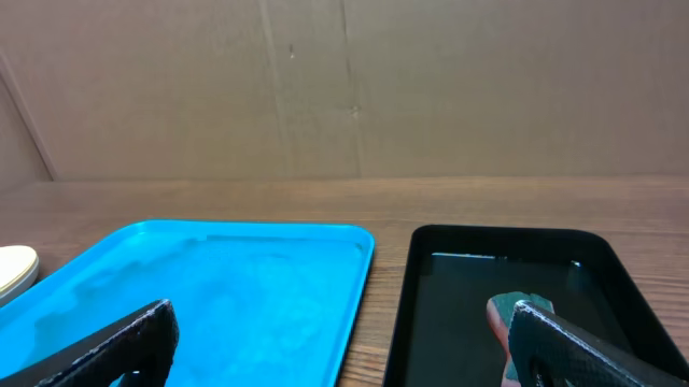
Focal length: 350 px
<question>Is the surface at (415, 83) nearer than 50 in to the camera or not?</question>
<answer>yes</answer>
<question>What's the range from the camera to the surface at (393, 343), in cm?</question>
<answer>26.1 cm</answer>
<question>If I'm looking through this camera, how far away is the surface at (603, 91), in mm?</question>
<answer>504 mm</answer>
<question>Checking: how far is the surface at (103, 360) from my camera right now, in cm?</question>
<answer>6.7 cm</answer>
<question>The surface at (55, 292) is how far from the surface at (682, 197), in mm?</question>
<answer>831 mm</answer>
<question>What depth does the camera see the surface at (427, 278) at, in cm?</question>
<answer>37.1 cm</answer>
